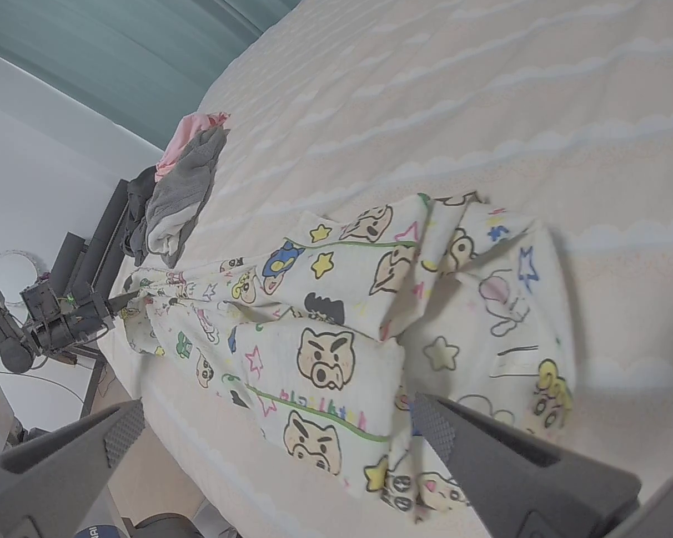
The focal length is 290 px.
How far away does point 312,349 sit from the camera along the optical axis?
0.188 metres

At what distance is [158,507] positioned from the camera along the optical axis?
0.894 meters

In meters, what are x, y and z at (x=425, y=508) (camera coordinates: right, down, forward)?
(0.054, 0.127, 0.129)

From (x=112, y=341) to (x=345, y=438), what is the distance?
823mm

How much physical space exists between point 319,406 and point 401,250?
112 millimetres

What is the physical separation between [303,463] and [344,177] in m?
0.276

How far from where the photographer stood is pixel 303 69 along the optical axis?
524 mm

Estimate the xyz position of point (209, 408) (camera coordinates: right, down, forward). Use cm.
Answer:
(-14.2, 16.6, 29.4)

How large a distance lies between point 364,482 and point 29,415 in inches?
126.15

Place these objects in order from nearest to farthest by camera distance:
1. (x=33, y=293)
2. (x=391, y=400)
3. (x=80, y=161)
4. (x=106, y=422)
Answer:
(x=106, y=422), (x=391, y=400), (x=33, y=293), (x=80, y=161)

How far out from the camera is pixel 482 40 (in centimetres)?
24.6

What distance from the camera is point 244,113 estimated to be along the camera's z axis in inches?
25.97

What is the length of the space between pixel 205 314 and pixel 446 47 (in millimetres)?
420

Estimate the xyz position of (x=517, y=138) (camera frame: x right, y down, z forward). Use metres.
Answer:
(0.141, -0.096, 0.195)

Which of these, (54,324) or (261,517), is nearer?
(261,517)

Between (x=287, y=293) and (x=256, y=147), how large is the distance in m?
0.373

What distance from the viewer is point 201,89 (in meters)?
1.631

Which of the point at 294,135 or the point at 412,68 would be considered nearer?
the point at 412,68

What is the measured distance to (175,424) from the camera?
32.4cm

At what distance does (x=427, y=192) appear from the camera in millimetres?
232

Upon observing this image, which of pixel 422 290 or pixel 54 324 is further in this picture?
pixel 54 324

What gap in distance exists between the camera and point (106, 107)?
1724mm

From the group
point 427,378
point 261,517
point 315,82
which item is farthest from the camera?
point 315,82
